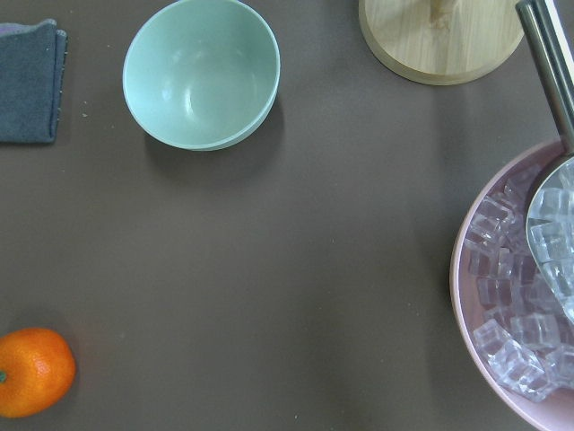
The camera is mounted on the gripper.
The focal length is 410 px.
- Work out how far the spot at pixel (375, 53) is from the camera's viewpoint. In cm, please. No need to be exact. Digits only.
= 38
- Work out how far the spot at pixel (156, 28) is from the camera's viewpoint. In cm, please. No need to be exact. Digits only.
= 36
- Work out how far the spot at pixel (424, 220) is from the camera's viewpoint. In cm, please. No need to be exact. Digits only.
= 36
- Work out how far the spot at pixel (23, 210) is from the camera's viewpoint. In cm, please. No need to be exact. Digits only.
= 41
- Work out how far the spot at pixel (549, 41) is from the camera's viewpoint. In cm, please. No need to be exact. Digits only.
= 24
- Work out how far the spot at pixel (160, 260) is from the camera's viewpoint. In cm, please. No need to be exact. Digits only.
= 39
